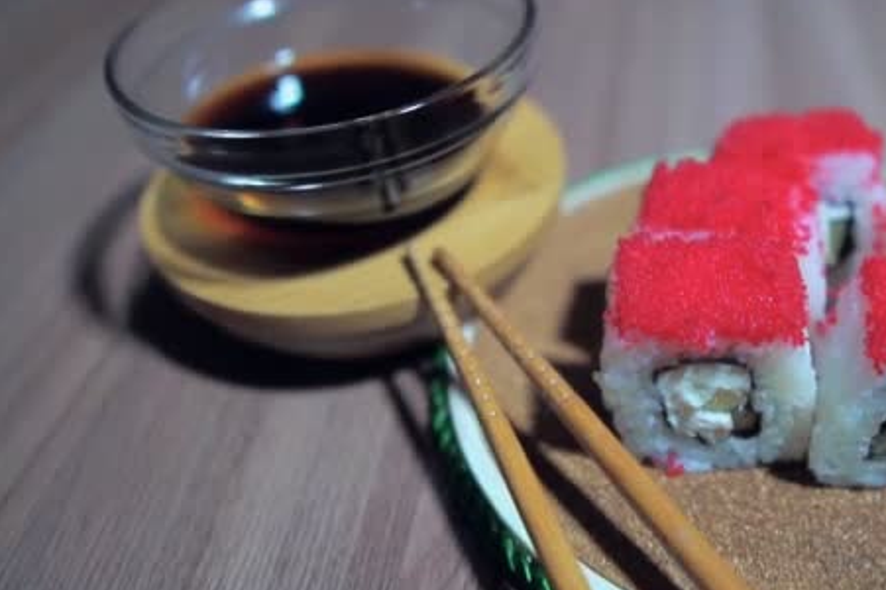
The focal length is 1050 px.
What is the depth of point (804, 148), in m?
0.219
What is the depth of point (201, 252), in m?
0.218
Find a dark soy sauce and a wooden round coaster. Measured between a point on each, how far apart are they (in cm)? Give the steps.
Dark soy sauce: pixel (336, 105), depth ≈ 23.5 cm
Wooden round coaster: pixel (352, 260), depth ≈ 21.6 cm
Difference in the image plane ≈ 3.7 cm
Depth difference = 23.5 - 21.6 = 1.9 cm
Distance = sqrt(difference in the image plane^2 + depth difference^2) = sqrt(3.7^2 + 1.9^2) = 4.2 cm
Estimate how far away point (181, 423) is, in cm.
22.3
